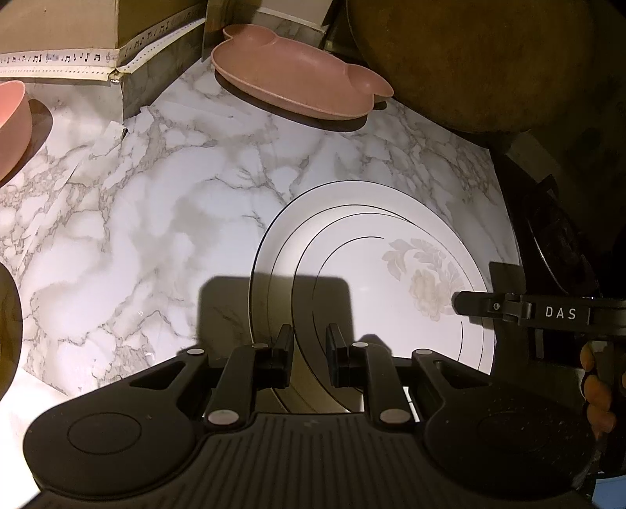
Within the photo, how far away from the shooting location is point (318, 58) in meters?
0.324

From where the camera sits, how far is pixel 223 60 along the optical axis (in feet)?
0.860

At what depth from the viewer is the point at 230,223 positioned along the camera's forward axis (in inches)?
8.24

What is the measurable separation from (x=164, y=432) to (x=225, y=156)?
22.7 centimetres

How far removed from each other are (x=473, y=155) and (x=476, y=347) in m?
0.345

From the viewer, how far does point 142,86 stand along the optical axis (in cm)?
20.4

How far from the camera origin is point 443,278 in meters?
0.223

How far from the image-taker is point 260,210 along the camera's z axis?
0.731ft

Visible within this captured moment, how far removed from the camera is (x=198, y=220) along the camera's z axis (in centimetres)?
20.1

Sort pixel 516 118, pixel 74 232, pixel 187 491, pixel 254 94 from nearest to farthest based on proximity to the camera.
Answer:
1. pixel 187 491
2. pixel 74 232
3. pixel 254 94
4. pixel 516 118

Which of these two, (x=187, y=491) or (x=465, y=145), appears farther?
(x=465, y=145)

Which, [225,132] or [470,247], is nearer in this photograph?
[225,132]

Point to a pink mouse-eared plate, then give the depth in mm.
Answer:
(297,78), 321 mm

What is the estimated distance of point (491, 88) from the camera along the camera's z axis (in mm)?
312

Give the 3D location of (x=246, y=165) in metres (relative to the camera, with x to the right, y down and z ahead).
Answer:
(-0.053, -0.081, 0.237)

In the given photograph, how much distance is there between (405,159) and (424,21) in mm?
198

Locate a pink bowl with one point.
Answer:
(12, 129)

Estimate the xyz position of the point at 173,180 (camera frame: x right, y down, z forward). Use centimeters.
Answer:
(-10.7, -6.3, 20.7)

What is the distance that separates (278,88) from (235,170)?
0.478ft

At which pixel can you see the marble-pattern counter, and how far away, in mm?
[137, 219], 184 mm
